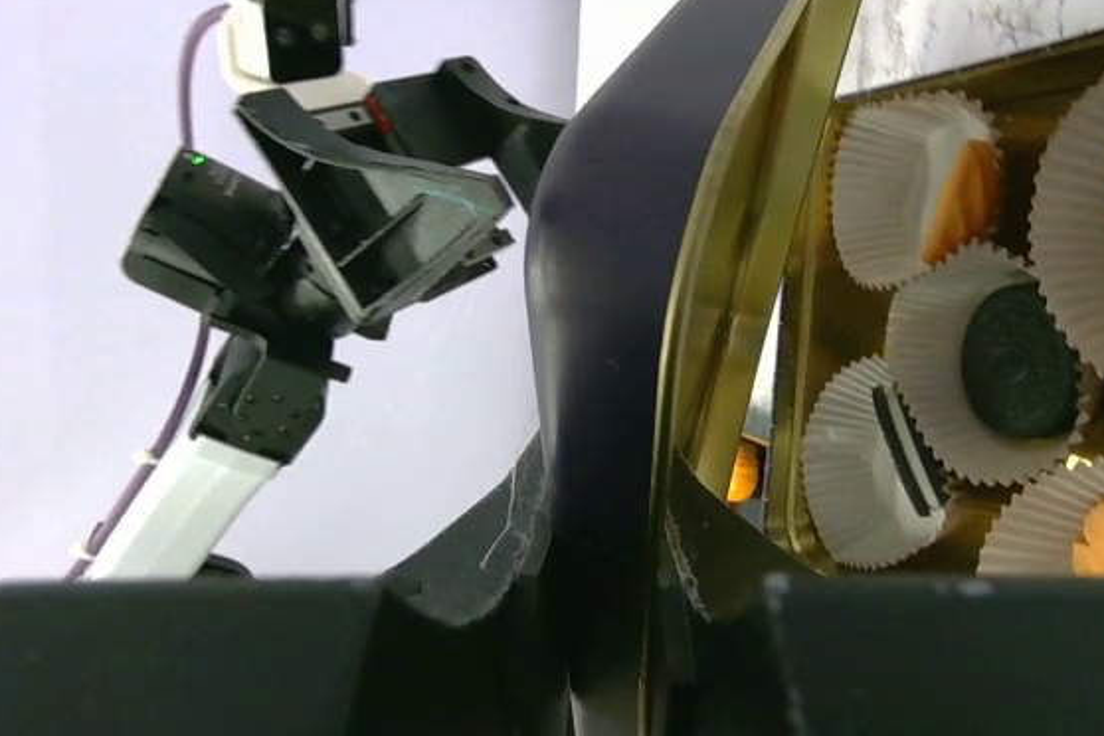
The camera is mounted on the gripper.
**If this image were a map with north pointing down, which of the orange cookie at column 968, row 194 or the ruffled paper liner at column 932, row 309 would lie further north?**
the ruffled paper liner

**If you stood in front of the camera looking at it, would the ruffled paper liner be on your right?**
no

